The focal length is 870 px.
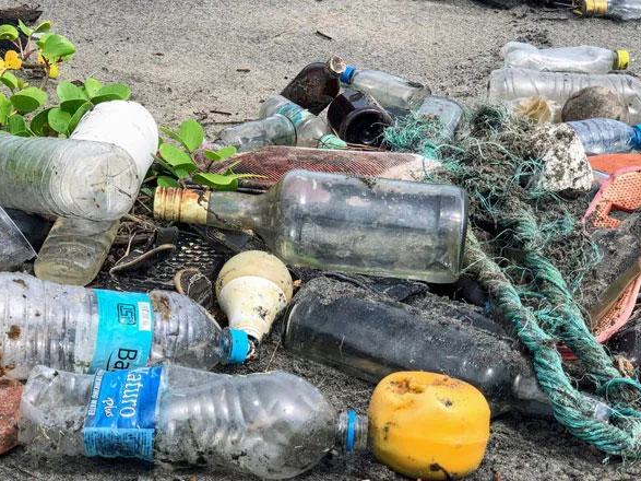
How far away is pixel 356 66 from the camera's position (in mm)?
4650

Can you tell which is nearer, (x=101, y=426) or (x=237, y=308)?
(x=101, y=426)

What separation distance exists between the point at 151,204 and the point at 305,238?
65 cm

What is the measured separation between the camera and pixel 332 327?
7.55 ft

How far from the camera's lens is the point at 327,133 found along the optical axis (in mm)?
3552

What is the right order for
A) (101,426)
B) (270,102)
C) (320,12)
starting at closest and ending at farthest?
(101,426) → (270,102) → (320,12)

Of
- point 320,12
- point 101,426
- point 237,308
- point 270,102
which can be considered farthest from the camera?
point 320,12

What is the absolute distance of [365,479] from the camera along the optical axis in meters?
1.92

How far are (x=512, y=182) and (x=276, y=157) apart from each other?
2.70 ft

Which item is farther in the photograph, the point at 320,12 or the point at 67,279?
the point at 320,12

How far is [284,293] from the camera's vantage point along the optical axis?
245cm

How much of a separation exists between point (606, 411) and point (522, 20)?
3914mm

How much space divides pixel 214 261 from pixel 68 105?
912mm

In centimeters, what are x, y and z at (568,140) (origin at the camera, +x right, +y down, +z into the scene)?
(80, -32, 282)

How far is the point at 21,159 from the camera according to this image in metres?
2.75

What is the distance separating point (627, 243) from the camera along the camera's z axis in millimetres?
2604

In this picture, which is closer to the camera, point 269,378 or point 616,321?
point 269,378

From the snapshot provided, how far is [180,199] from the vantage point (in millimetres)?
2630

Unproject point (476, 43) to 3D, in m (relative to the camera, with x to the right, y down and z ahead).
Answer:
(0.91, -1.15, 5.12)

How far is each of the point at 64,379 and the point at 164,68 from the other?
2738 mm

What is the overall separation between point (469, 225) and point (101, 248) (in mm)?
1131

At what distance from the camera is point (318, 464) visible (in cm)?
197

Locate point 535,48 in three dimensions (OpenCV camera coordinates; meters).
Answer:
(1.19, -1.06, 4.86)
